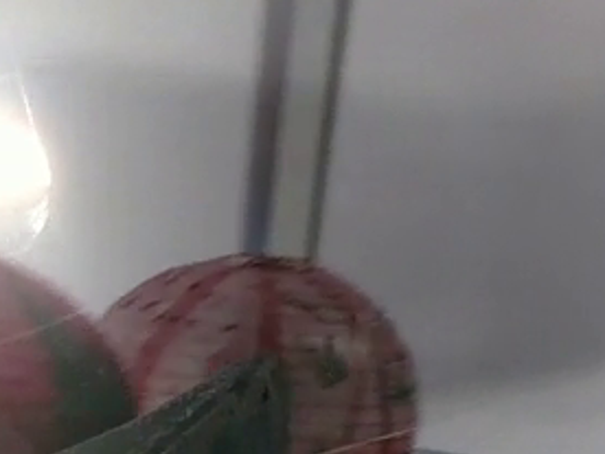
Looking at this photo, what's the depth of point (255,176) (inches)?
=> 5.7 in.
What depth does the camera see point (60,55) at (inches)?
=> 5.4 in.
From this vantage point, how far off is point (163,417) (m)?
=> 0.118 m.
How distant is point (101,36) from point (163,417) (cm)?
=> 5.2 cm.
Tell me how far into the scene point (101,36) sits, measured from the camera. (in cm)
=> 13.7 cm.
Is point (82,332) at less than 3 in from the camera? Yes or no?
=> No.
